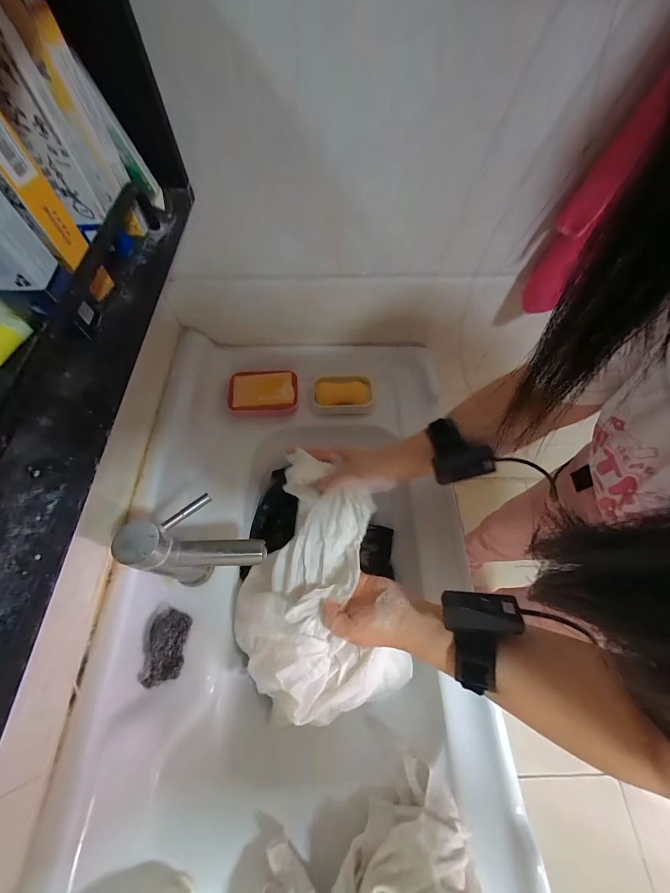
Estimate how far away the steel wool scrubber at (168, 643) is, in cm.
40.3
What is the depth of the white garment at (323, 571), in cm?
40.5
